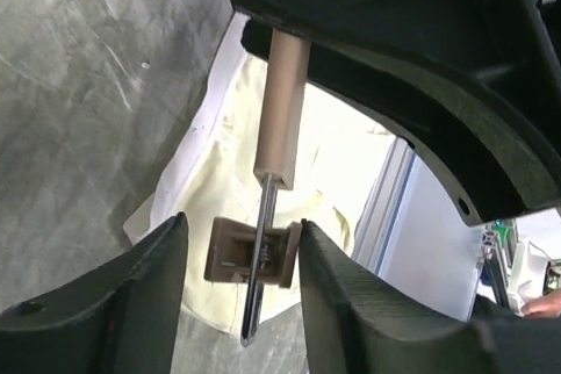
[request] Which way do you shift the gripper sideways to narrow the gap between it and the cloth at (207, 182)?
[reply] left
[request] Determine whether a 0.1 m forward translation of the gripper moves the fingertips beyond the point level with the cloth at (207, 182). (yes/no)
[reply] yes
[request] What is the depth of the brown clip at (232, 238) relative to the cloth at (207, 182), as seen from the camera: farther or closer?
[reply] closer
